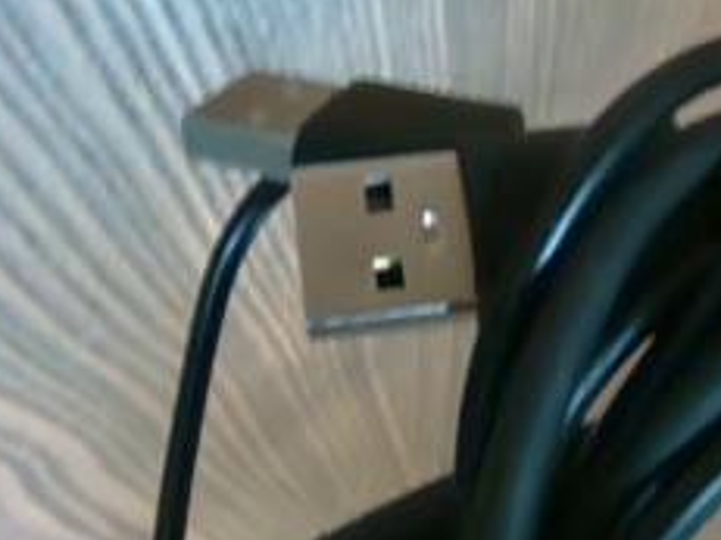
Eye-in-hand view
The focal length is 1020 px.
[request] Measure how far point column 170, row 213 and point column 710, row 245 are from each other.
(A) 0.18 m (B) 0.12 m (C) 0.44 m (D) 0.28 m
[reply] A
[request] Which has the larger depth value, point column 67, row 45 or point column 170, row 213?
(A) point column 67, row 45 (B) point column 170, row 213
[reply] B
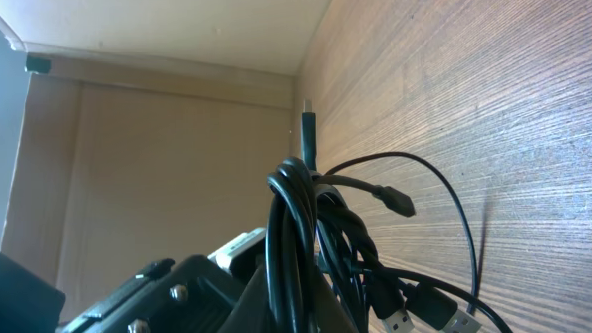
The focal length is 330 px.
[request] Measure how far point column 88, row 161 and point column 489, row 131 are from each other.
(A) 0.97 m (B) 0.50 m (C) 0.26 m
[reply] A
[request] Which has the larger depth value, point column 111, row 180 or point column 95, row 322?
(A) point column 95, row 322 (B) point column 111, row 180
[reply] B
